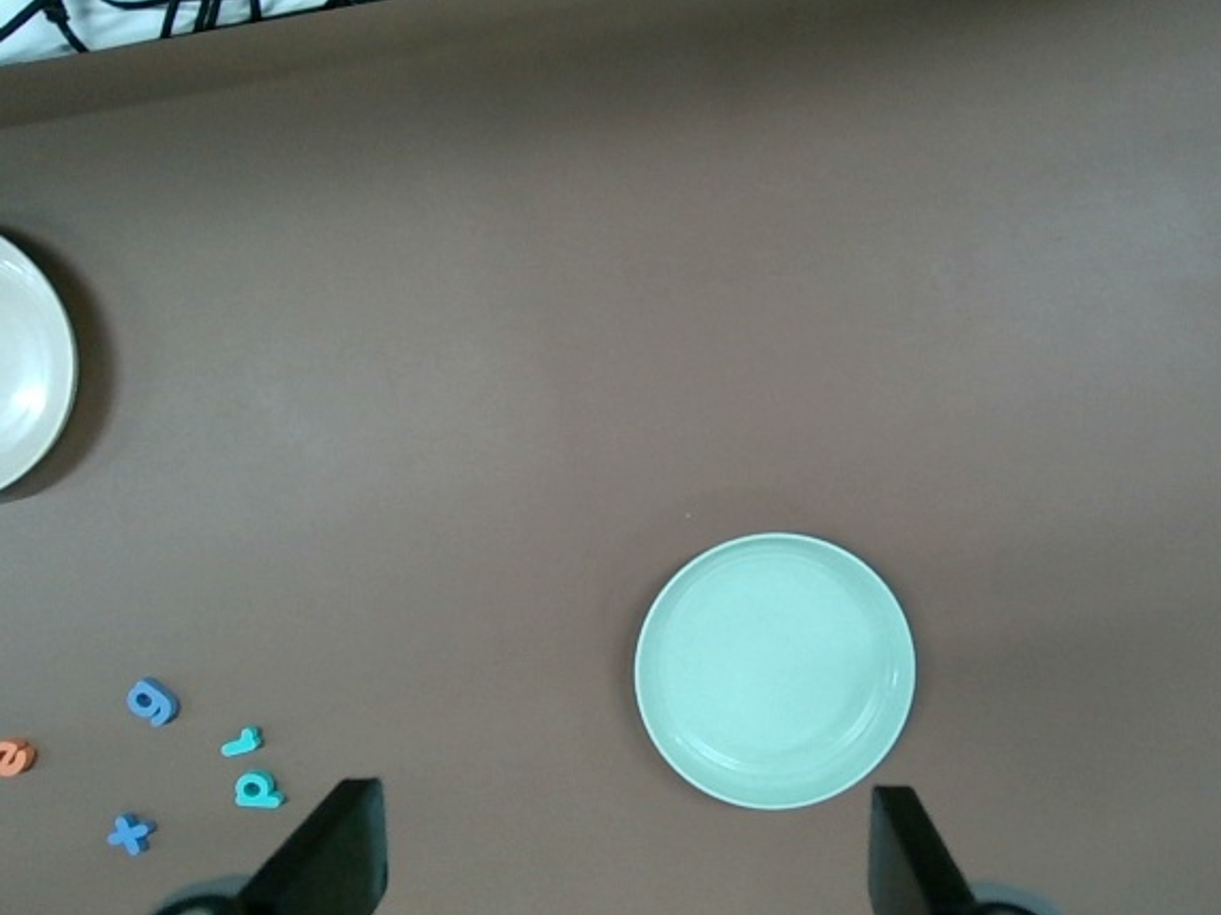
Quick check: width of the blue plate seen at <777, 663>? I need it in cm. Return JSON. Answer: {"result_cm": 19.7}
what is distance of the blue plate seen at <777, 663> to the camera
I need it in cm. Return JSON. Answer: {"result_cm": 60.1}
